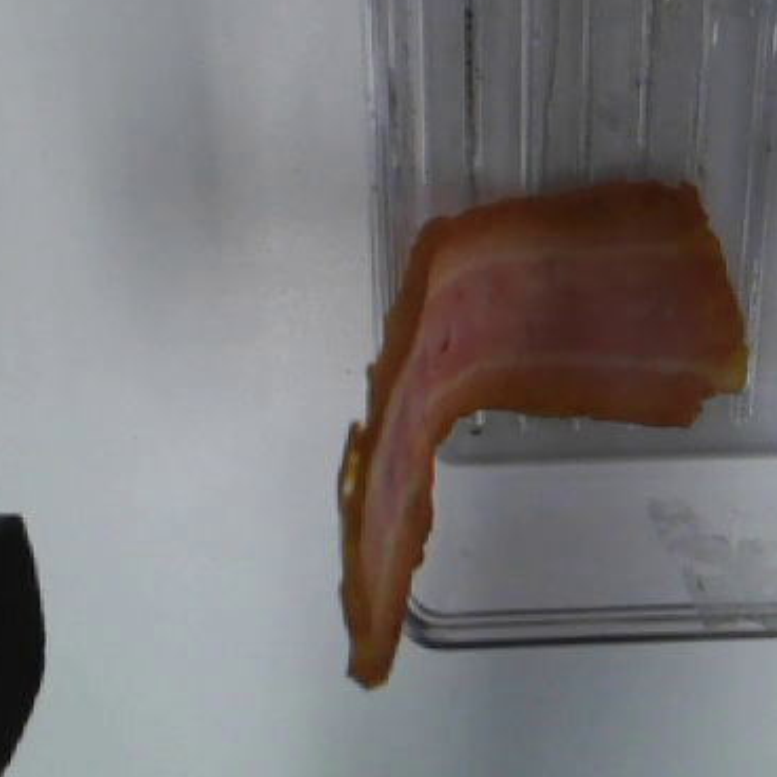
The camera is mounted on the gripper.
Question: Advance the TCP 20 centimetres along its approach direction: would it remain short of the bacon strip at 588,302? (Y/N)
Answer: N

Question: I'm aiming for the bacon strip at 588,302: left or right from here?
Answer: I'm going with right.

